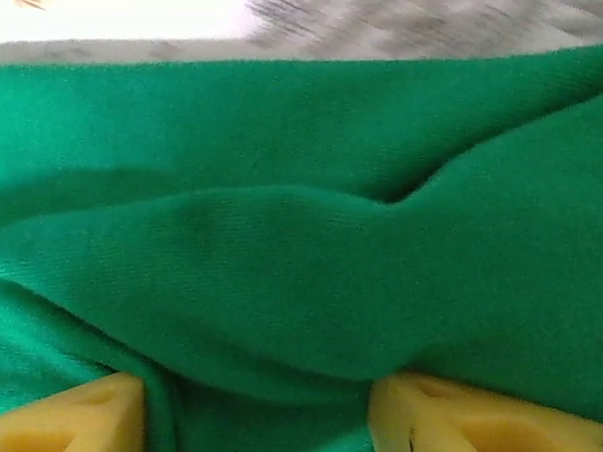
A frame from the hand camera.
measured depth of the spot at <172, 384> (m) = 0.086
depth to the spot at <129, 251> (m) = 0.078
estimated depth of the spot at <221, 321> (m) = 0.079
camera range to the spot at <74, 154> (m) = 0.091
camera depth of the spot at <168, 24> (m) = 0.091
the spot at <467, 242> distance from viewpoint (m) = 0.075
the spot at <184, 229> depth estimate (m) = 0.078
